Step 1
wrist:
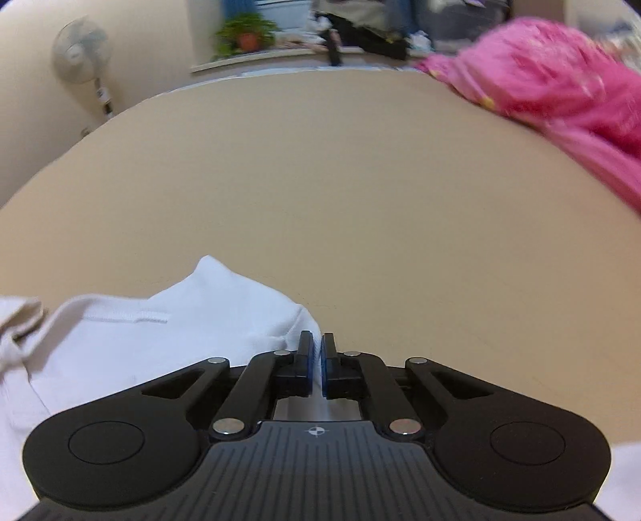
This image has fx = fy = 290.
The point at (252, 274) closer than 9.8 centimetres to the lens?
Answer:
no
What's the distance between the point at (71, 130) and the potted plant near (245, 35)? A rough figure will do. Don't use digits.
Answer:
one hundred thirty-seven centimetres
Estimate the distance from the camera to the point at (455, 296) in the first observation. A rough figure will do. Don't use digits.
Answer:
twenty-one centimetres
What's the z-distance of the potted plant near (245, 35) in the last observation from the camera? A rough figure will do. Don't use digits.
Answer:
one hundred sixty-two centimetres
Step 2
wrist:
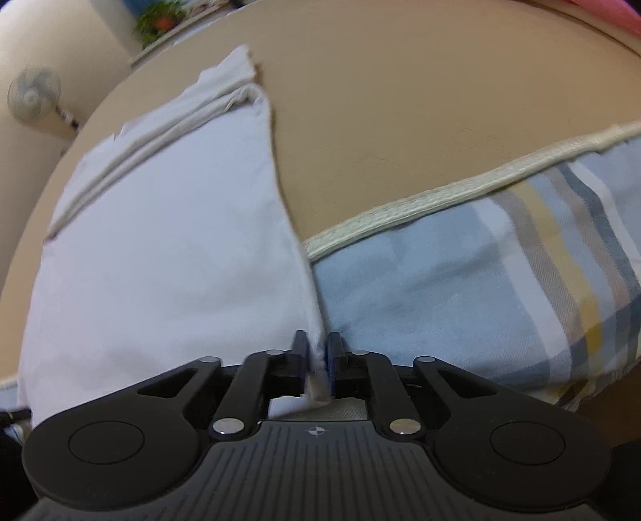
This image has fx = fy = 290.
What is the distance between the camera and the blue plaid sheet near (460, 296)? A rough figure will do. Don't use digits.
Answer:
fourteen centimetres
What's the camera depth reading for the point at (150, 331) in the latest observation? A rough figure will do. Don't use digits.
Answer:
eighteen centimetres
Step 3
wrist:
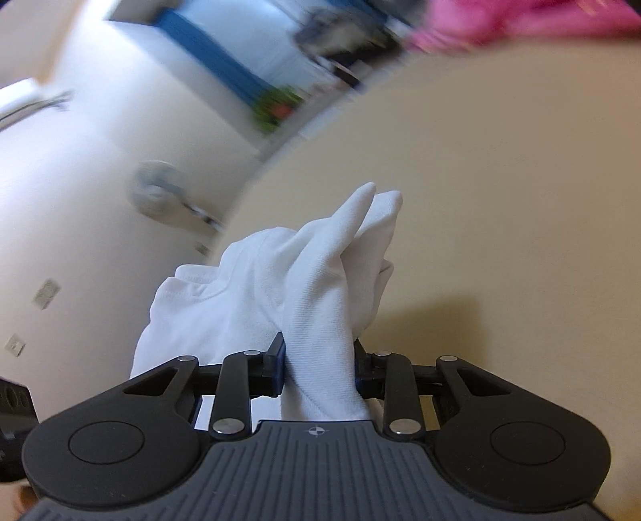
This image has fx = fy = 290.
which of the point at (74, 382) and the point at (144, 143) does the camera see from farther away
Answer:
the point at (144, 143)
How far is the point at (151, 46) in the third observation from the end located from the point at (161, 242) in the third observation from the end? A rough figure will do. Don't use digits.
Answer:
one hundred ninety-eight centimetres
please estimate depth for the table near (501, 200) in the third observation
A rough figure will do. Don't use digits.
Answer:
thirty-one centimetres
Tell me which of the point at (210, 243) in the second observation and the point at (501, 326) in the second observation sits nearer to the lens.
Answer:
the point at (501, 326) in the second observation
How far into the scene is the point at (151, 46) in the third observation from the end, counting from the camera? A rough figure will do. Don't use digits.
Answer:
one hundred thirty-four centimetres
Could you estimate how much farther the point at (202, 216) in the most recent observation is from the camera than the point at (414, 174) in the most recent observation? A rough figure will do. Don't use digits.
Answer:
one hundred seventy-seven centimetres
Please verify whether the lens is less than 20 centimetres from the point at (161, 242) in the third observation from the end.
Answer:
no
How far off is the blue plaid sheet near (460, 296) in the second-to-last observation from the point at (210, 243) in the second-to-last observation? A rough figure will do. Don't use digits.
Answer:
eighteen centimetres
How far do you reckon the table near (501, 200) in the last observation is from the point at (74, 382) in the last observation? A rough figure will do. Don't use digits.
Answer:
one hundred ninety-three centimetres
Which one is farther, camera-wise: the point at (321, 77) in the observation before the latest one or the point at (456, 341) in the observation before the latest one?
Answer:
the point at (321, 77) in the observation before the latest one
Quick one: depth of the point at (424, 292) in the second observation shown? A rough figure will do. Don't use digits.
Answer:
fifteen centimetres
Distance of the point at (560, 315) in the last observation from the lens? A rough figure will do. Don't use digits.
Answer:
nineteen centimetres
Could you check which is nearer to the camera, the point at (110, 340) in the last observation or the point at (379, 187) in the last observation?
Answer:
the point at (379, 187) in the last observation
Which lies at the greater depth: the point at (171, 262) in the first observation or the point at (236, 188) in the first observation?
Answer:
the point at (236, 188) in the first observation
